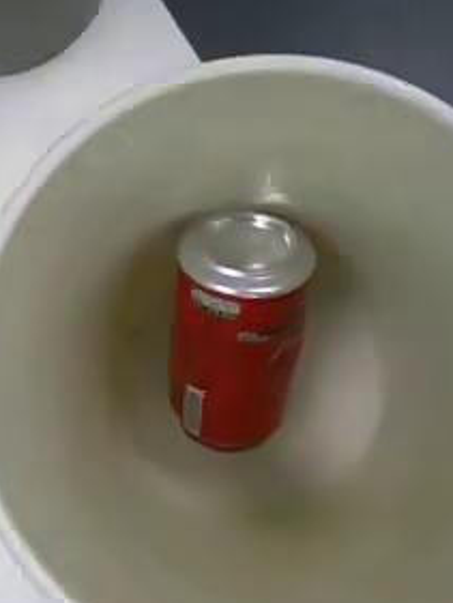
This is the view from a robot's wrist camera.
What's the distance to the spot at <179, 189> from the camera position?

343 mm.

is the spot at <54, 520> further away than 460 mm from cam
Reply YES or NO.

NO.

How far off is the spot at <174, 451> from whoever took this picture?

412 mm.

I'd like the distance from the camera to the spot at <451, 406>.

350 mm.

Between the spot at <404, 222> and the spot at <61, 174>, which is at greater depth?

The spot at <404, 222>.

I need to know if the spot at <256, 471> is closer than 200 mm to the camera. Reply YES or NO.

NO.

